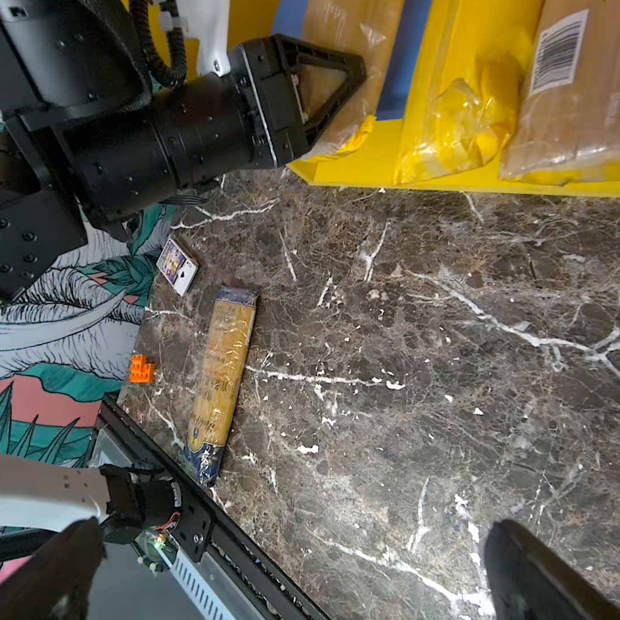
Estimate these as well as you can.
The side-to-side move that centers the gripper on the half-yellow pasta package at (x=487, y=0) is 11.7 centimetres to the right.
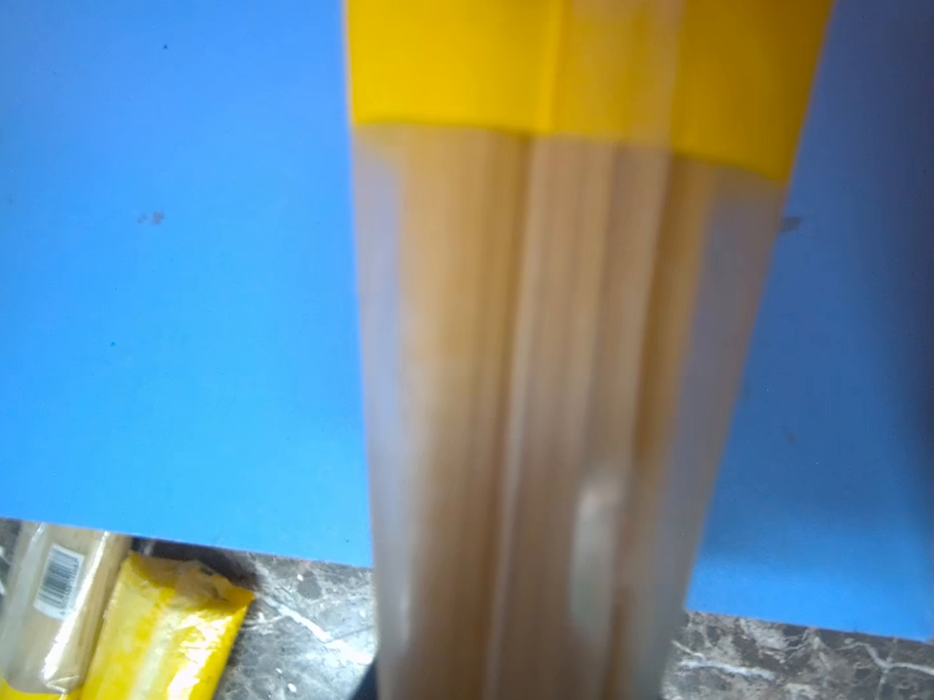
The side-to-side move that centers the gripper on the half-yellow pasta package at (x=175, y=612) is 19.6 centimetres to the left.
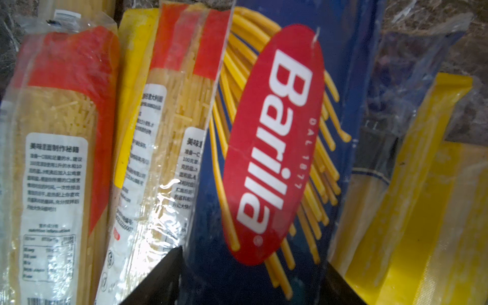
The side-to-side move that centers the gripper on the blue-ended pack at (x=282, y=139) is 1.5 centimetres to the right.
